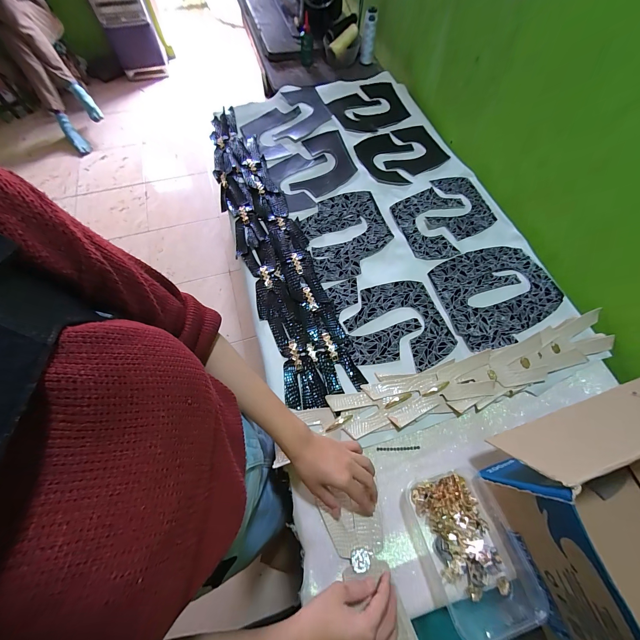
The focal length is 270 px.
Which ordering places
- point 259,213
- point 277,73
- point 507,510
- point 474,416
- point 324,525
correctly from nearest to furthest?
1. point 507,510
2. point 324,525
3. point 474,416
4. point 259,213
5. point 277,73

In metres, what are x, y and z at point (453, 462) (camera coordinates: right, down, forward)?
(0.221, 0.234, 0.449)

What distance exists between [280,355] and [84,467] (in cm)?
37.7

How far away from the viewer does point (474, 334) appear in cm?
52.1

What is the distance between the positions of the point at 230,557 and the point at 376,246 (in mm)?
578

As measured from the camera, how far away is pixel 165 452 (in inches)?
6.86

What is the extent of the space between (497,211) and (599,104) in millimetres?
249

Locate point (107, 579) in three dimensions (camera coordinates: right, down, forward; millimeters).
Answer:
(-105, 128, 135)

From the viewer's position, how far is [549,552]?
1.010 ft

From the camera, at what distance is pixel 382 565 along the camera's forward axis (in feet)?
1.249

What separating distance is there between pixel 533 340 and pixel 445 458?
0.898 ft

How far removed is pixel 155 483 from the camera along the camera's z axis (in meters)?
0.165

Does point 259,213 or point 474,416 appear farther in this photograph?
point 259,213

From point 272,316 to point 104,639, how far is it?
1.465ft

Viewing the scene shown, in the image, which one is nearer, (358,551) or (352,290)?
(358,551)

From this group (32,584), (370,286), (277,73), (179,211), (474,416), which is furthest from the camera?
(179,211)

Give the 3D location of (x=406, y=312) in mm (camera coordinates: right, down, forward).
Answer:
(170, -15, 538)

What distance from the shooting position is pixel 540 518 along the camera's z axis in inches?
12.30

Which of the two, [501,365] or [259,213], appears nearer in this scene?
[501,365]

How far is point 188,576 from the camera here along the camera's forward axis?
182 millimetres

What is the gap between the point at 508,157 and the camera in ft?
2.310

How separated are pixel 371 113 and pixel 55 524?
1039 millimetres

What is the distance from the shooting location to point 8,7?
4.597 feet
